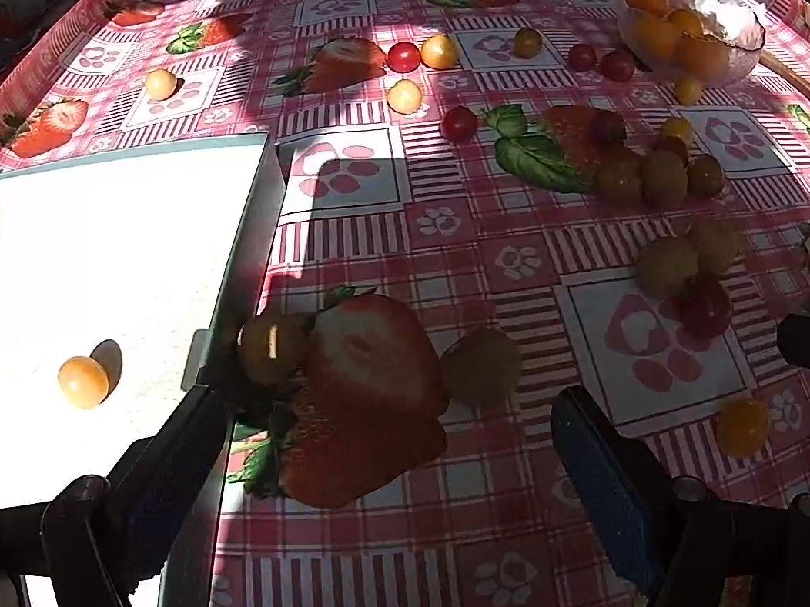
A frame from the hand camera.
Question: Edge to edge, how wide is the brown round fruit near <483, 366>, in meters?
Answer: 0.027 meters

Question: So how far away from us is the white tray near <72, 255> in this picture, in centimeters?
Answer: 21.8 centimeters

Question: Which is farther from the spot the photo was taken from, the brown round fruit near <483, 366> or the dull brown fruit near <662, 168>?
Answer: the dull brown fruit

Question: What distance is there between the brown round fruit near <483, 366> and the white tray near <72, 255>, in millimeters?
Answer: 217 millimeters

